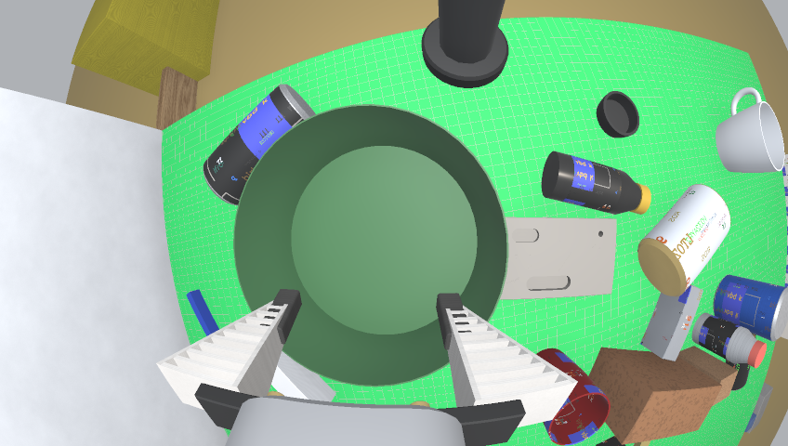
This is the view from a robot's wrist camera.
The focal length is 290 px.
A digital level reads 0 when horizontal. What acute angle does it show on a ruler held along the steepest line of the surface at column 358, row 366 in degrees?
85

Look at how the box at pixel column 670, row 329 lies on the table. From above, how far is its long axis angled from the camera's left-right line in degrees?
71

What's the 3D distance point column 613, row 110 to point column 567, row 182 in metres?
0.130

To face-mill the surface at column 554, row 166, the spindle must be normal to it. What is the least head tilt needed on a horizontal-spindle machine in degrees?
0

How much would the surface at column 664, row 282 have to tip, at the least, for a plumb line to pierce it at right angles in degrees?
90

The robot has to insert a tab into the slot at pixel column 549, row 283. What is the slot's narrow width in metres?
0.013

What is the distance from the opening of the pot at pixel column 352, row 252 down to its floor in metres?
0.083

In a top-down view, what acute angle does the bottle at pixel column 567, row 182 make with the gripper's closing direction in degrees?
10

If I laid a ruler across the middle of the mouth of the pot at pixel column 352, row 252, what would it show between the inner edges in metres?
0.209

